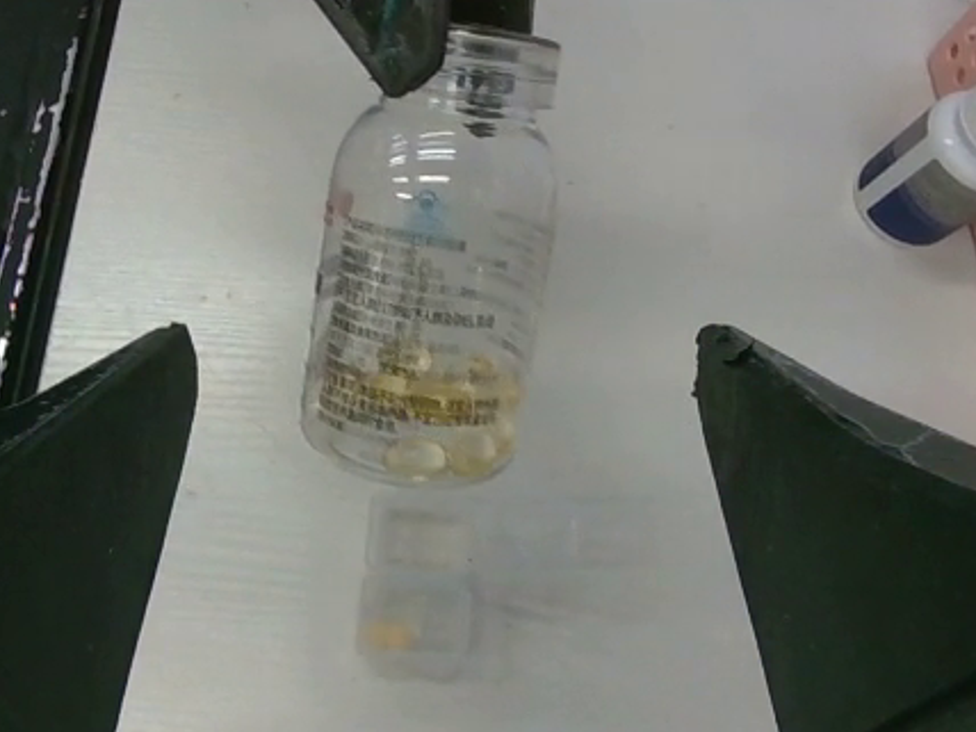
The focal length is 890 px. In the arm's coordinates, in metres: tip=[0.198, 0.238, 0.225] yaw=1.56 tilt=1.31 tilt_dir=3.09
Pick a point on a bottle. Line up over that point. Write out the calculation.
Bottle: at (423, 286)
Going straight down, the gripper lands at: (424, 385)
Offset right in the picture ≈ -0.002 m
Offset up in the picture ≈ 0.018 m
Picture right, in the arm's axes = (cos(yaw), sin(yaw)) = (cos(1.56), sin(1.56)) = (0.011, 1.000)
Picture up, in the arm's axes = (-sin(yaw), cos(yaw)) = (-1.000, 0.011)
Move = offset right × picture right + offset up × picture up = -0.002 × (0.011, 1.000) + 0.018 × (-1.000, 0.011) = (-0.018, -0.002) m
New position = tip + move = (0.198, 0.238) + (-0.018, -0.002) = (0.180, 0.236) m
Length of the move = √((-0.018)² + (-0.002)²) = 0.018 m
Lined up before the move (within 0.02 m)? 0.018 < 0.02, so yes
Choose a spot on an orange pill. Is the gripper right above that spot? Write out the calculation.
Orange pill: at (388, 628)
Going straight down, the gripper lands at: (424, 385)
Offset right in the picture ≈ 0.010 m (measured in the arm's xy plane; from this camera angle, the point appears left of the landing spot)
Offset up in the picture ≈ -0.043 m
Picture right, in the arm's axes = (cos(yaw), sin(yaw)) = (cos(1.56), sin(1.56)) = (0.011, 1.000)
Picture up, in the arm's axes = (-sin(yaw), cos(yaw)) = (-1.000, 0.011)
Move = offset right × picture right + offset up × picture up = 0.010 × (0.011, 1.000) + (-0.043) × (-1.000, 0.011) = (0.043, 0.010) m
New position = tip + move = (0.198, 0.238) + (0.043, 0.010) = (0.241, 0.248) m
Length of the move = √(0.043² + 0.010²) = 0.044 m
Lined up (within 0.02 m)? 0.044 ≥ 0.02, so no
